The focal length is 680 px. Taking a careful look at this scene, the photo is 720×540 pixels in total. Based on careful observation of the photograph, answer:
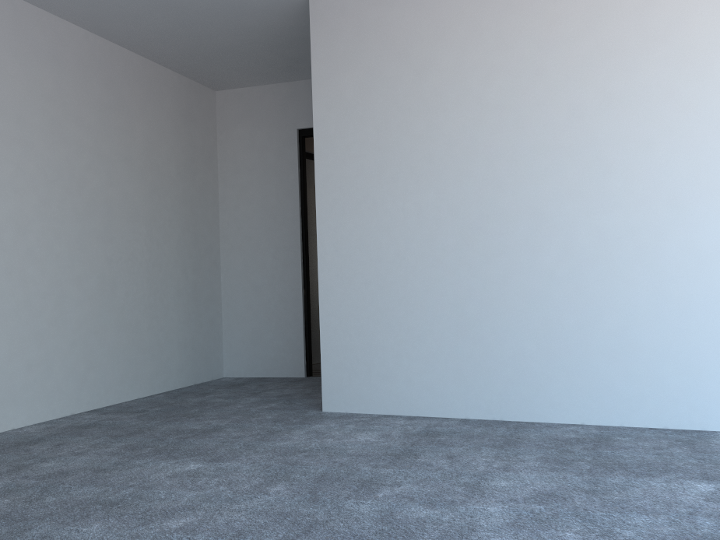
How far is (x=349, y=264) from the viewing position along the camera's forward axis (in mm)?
4030

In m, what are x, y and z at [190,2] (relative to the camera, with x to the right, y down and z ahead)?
(-1.02, -1.63, 4.29)

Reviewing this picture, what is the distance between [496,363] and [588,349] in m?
0.50

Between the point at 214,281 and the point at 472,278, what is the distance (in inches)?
118

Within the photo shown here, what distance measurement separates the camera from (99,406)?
15.4ft

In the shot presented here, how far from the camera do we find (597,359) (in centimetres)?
331

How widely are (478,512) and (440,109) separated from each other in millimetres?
2308

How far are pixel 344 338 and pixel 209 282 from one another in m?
2.25

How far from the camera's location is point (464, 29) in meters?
3.68

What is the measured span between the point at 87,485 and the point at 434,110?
247 cm

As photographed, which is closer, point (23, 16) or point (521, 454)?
point (521, 454)

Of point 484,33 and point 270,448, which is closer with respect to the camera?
point 270,448

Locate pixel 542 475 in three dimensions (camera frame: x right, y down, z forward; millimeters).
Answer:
(680, 765, 2504)

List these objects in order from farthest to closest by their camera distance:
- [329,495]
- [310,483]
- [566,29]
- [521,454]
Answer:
[566,29] → [521,454] → [310,483] → [329,495]

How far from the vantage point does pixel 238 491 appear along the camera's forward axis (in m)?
2.55

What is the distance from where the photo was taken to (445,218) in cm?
373

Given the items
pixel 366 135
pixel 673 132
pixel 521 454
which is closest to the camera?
pixel 521 454

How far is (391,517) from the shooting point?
2152 mm

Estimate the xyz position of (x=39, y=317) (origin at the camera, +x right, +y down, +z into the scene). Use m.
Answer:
(-1.89, 0.28, 4.28)

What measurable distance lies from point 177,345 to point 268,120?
2.02m

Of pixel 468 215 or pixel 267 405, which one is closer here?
pixel 468 215

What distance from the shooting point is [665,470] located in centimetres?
246

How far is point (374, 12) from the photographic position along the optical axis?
3.96 metres
